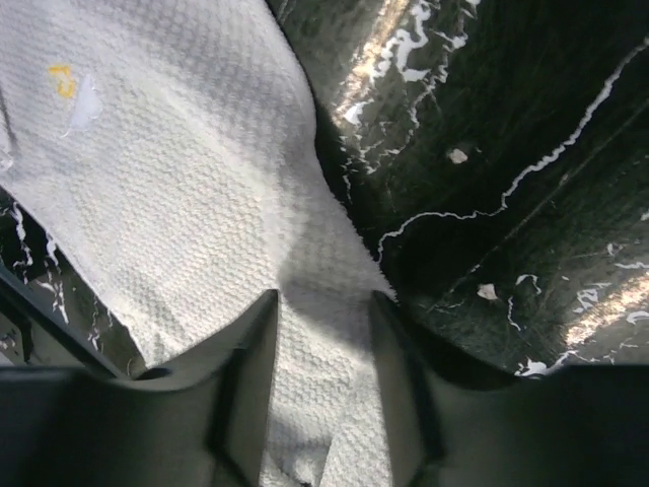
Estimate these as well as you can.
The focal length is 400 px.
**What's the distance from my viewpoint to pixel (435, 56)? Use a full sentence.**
From where the picture was taken, pixel (435, 56) is about 114 mm away.

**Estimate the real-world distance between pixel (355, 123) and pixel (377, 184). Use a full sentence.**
Taking depth into account, pixel (355, 123) and pixel (377, 184) are 22 mm apart.

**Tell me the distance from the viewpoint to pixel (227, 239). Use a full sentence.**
The picture puts pixel (227, 239) at a depth of 182 mm.

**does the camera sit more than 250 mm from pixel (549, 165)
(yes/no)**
no

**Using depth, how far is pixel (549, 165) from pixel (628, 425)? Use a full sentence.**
The actual distance between pixel (549, 165) and pixel (628, 425) is close to 98 mm.

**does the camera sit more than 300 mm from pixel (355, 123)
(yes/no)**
no

